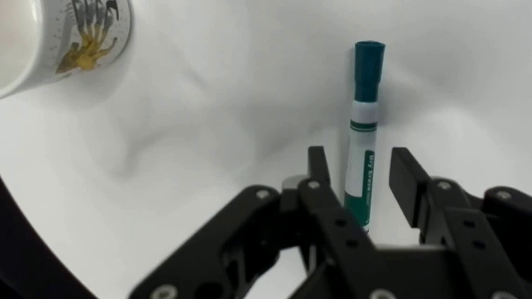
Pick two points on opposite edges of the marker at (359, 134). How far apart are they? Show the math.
Real span ≈ 1.7 cm
Opposite edges: (350, 134), (376, 136)
Span in pixels = √((376 − 350)² + (136 − 134)²) = 26 px
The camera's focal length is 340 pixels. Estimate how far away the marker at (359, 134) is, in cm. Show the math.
Depth = focal length × real span / span in pixels = 340 × 1.7 / 26 = 22.2 cm
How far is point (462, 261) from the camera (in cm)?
8.2
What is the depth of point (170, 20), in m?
0.24
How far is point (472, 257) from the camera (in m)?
0.08
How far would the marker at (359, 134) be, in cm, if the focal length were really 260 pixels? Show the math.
Depth = focal length × real span / span in pixels = 260 × 1.7 / 26 = 17.0 cm
